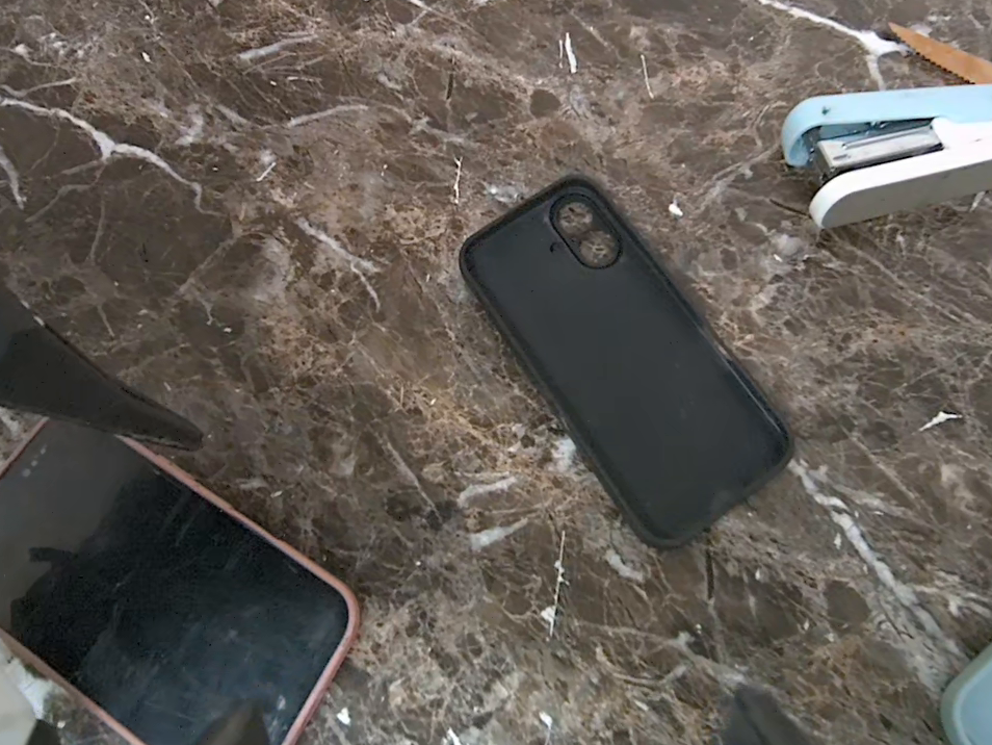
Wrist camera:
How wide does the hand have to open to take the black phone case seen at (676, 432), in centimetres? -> 7.3 cm
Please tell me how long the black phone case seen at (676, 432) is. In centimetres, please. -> 14.9 cm
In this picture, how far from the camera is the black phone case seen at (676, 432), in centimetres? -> 27.7 cm
